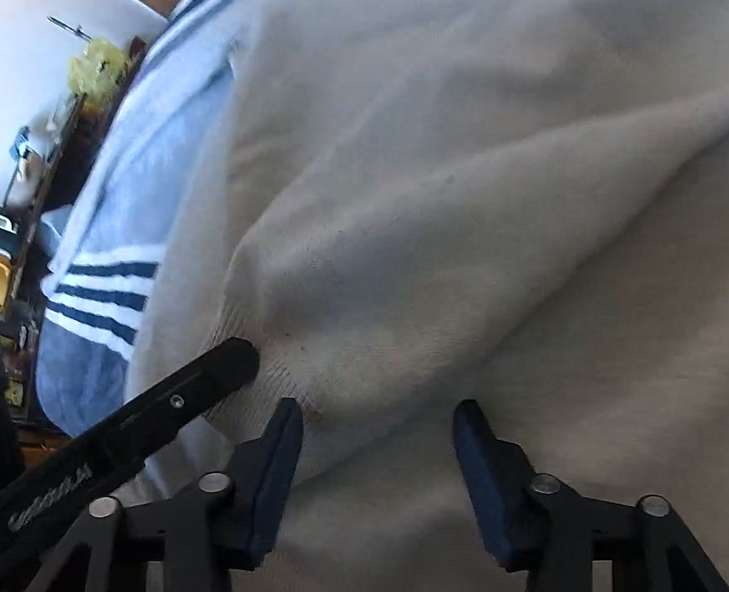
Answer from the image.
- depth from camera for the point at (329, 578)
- 12.2 cm
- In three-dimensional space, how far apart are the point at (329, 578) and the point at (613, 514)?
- 11.0 cm
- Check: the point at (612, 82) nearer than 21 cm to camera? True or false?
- true
